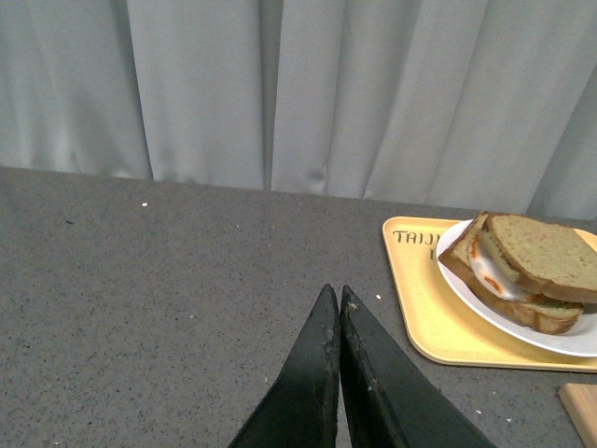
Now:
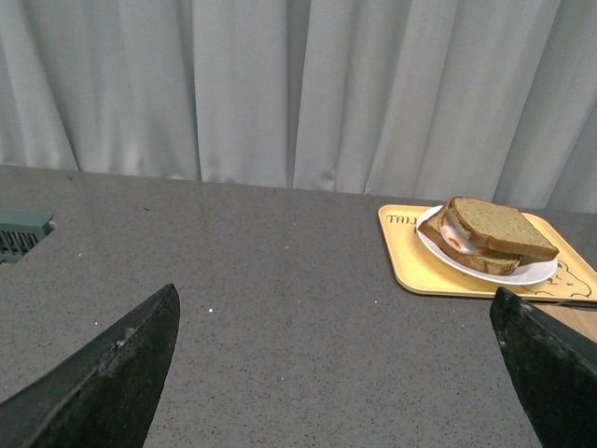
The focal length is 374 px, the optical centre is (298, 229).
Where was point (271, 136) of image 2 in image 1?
[240, 123]
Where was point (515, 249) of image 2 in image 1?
[582, 297]
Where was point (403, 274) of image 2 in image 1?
[418, 330]
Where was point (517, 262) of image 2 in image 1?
[580, 312]
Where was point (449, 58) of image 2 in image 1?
[487, 14]
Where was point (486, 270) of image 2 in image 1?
[537, 324]
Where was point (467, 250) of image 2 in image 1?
[511, 296]
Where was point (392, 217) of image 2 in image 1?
[400, 233]
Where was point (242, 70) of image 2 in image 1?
[194, 30]
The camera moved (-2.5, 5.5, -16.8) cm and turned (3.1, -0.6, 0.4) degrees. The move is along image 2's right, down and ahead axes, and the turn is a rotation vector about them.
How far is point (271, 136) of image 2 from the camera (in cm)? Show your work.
In image 1: (240, 123)
Lens distortion: small
With the camera's turn undone = (240, 123) rotated by (-3.1, 0.6, -0.4) degrees = (244, 145)
Disparity in x = 244 - 271 = -27 px
Pixels from centre = 244 - 298 = -54 px
Depth = (focal length * move right - pixels from centre * move ahead) / disparity = (374 * (-2.5) - (-54) * (-16.8)) / (-27) = (-935 - 907.2) / (-27) = -1842.2 / (-27) = 68.2 cm
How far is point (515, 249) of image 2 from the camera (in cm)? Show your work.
In image 1: (582, 297)
Lens distortion: small
With the camera's turn undone = (582, 297) rotated by (-3.1, 0.6, -0.4) degrees = (592, 317)
Disparity in x = 592 - 515 = 77 px
Pixels from centre = 592 - 298 = 294 px
Depth = (focal length * move right - pixels from centre * move ahead) / disparity = (374 * (-2.5) - 294 * (-16.8)) / 77 = (-935 - (-4939.2)) / 77 = 4004.2 / 77 = 52.0 cm
